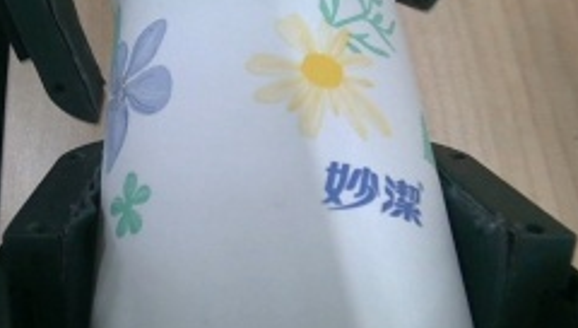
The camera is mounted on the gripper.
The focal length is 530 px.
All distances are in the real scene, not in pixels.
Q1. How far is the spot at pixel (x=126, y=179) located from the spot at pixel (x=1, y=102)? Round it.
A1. Approx. 20 cm.

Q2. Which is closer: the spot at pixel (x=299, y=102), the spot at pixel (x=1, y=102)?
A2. The spot at pixel (x=299, y=102).

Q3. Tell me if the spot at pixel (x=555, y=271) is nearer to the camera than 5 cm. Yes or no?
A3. No.

